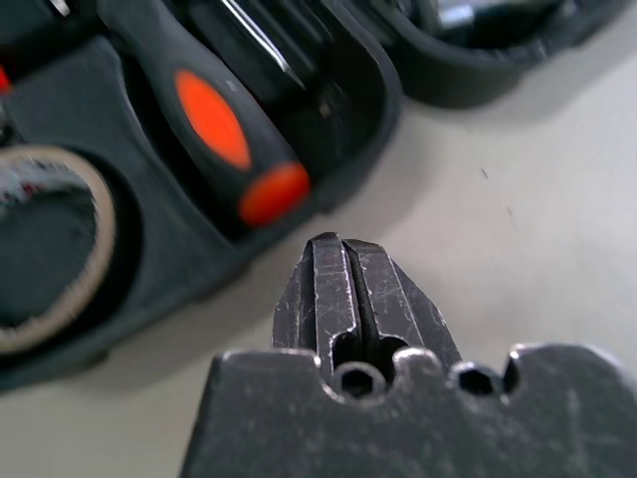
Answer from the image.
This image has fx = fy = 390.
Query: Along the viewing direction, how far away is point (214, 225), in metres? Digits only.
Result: 0.104
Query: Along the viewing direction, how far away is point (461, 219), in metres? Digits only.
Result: 0.119
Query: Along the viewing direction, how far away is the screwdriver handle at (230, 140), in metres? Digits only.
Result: 0.105
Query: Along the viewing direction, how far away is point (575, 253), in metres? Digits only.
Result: 0.114
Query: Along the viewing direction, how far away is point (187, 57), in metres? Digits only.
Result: 0.112
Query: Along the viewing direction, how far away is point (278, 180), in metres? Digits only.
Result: 0.105
